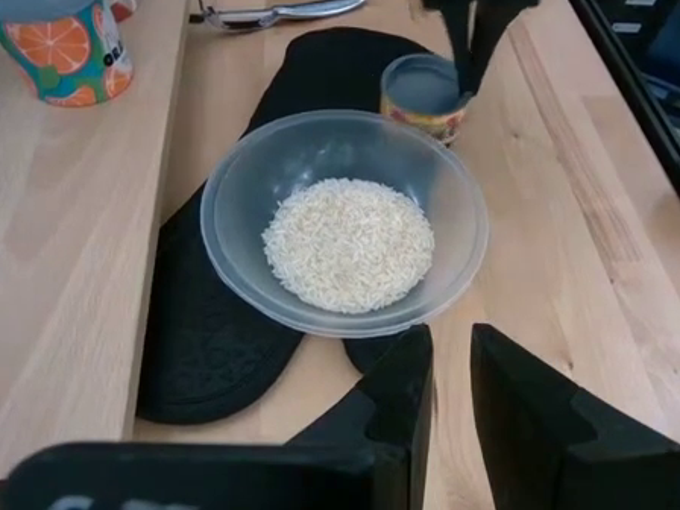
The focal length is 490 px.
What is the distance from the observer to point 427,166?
31.3 centimetres

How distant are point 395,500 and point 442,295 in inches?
8.24

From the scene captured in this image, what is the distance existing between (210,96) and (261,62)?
0.06 m

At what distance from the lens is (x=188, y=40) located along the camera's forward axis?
17.64 inches

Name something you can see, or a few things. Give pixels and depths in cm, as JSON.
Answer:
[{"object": "black mat", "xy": [202, 343], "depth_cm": 28.0}]

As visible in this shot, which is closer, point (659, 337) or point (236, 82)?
point (659, 337)

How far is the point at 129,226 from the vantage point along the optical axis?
11.18 inches

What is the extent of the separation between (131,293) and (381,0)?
39.7 cm

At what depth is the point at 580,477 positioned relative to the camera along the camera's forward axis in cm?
5.1

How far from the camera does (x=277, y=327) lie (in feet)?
0.94

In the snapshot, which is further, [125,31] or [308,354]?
[125,31]

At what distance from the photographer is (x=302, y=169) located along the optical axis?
0.33 metres

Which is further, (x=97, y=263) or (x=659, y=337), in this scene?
(x=659, y=337)

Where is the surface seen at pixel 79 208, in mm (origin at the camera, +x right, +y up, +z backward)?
(-142, 26, -290)

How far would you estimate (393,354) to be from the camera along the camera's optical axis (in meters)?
0.09

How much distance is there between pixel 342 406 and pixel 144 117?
309 mm

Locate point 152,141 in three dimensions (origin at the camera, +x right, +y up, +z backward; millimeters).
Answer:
(-114, 70, -319)

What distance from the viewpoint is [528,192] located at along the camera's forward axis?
0.37 meters
